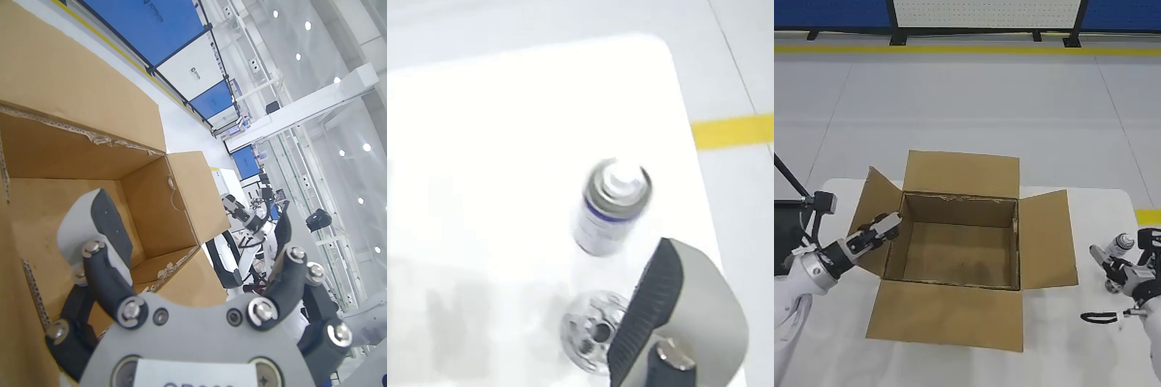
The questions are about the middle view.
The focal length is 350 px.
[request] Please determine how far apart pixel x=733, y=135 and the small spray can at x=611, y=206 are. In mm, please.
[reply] 964 millimetres
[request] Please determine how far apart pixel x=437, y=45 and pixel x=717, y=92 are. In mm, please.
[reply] 972 millimetres
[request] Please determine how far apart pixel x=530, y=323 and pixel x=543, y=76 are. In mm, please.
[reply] 259 millimetres
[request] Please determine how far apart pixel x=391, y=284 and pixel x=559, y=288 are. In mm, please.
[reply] 158 millimetres
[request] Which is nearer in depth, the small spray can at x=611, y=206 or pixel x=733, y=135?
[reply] The small spray can at x=611, y=206 is closest.
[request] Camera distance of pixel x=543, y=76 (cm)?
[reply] Depth: 39.5 centimetres.
